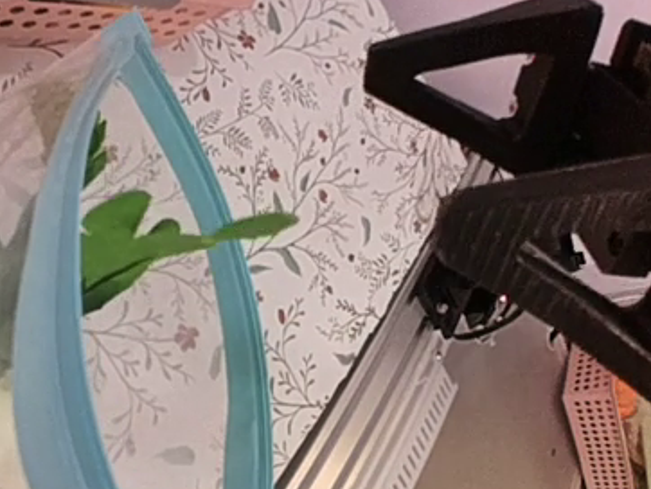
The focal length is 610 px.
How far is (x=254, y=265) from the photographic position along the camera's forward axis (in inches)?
16.66

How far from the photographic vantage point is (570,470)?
84.2cm

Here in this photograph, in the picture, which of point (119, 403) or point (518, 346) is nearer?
point (119, 403)

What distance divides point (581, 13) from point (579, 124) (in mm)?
38

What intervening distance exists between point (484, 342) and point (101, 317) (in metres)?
0.47

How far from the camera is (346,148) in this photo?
1.792ft

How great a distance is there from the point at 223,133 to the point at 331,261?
0.14m

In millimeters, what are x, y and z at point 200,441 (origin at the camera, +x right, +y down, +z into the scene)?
(-76, 121, 358)

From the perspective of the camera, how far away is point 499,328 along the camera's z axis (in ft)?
2.29

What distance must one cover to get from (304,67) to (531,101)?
0.36 metres

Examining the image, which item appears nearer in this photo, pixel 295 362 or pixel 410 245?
pixel 295 362

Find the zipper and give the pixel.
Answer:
(38,403)

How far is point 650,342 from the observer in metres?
0.13

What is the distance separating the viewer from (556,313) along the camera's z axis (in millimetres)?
124

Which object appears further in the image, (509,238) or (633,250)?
(633,250)

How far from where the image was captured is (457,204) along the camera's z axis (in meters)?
0.11

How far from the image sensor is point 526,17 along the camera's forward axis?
17.1 centimetres

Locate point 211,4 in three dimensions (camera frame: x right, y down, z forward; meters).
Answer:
(-0.062, -0.140, 0.332)
